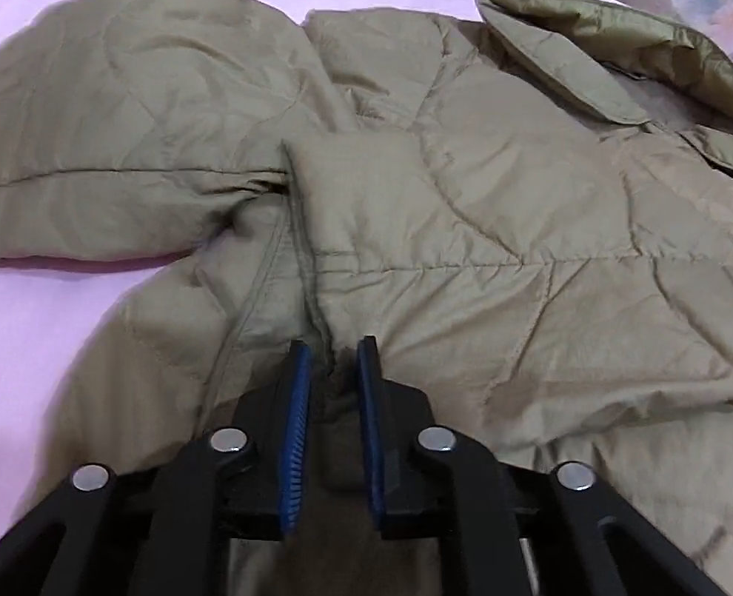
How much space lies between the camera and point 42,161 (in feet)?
0.397

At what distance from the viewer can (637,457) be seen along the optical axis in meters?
0.111

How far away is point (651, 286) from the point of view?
0.146 metres

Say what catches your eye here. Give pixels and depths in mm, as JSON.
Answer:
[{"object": "khaki quilted jacket", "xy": [518, 228], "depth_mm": 148}]

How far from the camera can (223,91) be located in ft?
0.490

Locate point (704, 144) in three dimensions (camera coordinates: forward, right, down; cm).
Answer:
(23.4, 23.3, -9.2)

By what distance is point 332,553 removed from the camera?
0.307ft

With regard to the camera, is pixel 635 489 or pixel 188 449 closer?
pixel 188 449

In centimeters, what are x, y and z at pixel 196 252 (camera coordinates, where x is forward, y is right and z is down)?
(13.9, -5.4, -1.4)

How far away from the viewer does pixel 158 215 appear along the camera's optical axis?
130 millimetres

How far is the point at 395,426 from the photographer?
86 millimetres

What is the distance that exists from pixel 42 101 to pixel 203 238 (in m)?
0.084

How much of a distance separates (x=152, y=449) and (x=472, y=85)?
21.3 centimetres

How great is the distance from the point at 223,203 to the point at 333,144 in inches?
1.66

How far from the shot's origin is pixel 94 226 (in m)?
0.127

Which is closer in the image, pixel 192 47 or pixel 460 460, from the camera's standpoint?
pixel 460 460

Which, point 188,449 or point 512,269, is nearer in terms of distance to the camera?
point 188,449

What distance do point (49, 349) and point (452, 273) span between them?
0.422ft
